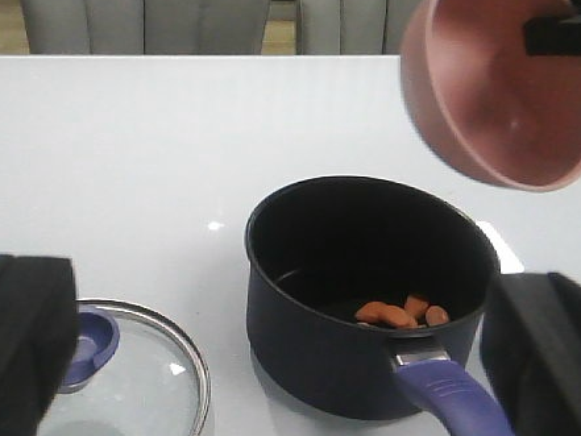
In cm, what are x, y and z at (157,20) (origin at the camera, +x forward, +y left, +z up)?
(133.3, 28.1, 41.7)

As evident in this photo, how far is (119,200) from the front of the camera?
23.94 inches

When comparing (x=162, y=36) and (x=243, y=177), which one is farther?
(x=162, y=36)

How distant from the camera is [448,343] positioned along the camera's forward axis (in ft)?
1.248

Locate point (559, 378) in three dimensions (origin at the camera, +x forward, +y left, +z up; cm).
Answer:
(8.6, -3.4, -2.0)

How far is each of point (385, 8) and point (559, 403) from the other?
1423 millimetres

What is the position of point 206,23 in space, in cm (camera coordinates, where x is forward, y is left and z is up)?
(131.9, 17.6, 40.7)

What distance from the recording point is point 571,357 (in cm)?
8.9

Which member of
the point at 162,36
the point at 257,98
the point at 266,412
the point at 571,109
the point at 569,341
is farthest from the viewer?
the point at 162,36

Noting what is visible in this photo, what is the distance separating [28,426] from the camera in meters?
0.091

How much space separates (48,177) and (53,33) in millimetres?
694

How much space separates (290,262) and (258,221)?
0.256ft

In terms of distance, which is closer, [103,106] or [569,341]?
[569,341]

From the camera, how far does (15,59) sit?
33.49 inches

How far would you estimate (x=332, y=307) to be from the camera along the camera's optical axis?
0.511 meters

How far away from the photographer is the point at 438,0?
1.185ft

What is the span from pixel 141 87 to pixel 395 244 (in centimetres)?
45.0

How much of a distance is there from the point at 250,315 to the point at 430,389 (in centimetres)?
15.8

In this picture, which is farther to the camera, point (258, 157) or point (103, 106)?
point (103, 106)

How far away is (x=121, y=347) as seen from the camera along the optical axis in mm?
465

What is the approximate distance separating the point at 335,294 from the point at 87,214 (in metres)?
0.237

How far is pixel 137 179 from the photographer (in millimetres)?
640

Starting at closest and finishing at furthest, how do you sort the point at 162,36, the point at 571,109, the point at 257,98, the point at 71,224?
1. the point at 571,109
2. the point at 71,224
3. the point at 257,98
4. the point at 162,36
